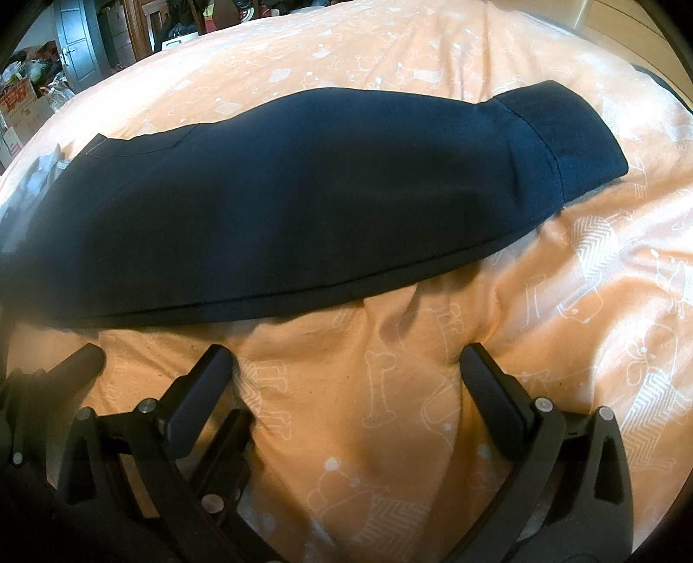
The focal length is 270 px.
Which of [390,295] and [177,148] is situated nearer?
[390,295]

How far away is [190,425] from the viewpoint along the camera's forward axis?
66mm

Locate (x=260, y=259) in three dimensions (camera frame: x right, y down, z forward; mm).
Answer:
(-34, -8, 108)

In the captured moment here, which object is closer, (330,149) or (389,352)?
(389,352)

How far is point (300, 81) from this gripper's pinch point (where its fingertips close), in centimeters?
20.5

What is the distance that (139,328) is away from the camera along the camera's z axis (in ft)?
0.35

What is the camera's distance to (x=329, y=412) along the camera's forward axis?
0.294 ft

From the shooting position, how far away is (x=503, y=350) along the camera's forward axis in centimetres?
9.8

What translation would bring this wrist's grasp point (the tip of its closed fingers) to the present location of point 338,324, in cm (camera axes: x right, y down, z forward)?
(-0.2, -1.8, -2.5)

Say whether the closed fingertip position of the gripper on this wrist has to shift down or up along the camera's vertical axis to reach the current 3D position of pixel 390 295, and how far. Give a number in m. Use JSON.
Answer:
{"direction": "up", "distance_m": 0.030}

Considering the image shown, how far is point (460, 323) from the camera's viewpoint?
0.342 feet

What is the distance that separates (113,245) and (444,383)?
0.18m

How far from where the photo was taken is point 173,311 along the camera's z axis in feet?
0.35

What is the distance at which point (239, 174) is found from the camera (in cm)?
11.8

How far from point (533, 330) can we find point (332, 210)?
0.11 metres

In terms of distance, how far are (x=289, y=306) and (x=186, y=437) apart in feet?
0.21

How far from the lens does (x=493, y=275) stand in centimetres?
10.8

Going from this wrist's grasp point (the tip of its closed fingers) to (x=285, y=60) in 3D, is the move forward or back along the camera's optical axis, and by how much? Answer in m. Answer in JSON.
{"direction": "forward", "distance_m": 0.064}

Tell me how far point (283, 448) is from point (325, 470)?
0.02m

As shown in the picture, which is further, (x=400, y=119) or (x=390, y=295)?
(x=400, y=119)

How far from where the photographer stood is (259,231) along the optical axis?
0.362 ft

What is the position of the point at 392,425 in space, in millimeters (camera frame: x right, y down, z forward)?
(19, 53, 85)

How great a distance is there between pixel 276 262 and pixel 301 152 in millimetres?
61

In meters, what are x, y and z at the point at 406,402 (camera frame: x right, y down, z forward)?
(0.025, 0.046, 0.088)

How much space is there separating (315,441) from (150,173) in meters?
0.17
